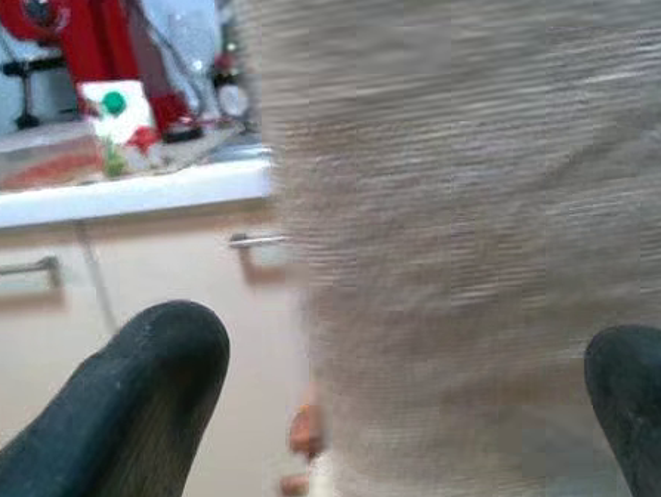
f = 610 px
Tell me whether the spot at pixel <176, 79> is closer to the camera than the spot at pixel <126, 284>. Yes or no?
no
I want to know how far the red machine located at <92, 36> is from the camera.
91 cm.
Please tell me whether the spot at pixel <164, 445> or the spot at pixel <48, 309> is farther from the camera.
The spot at pixel <48, 309> lies farther out.
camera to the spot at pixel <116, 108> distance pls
76 cm, roughly.
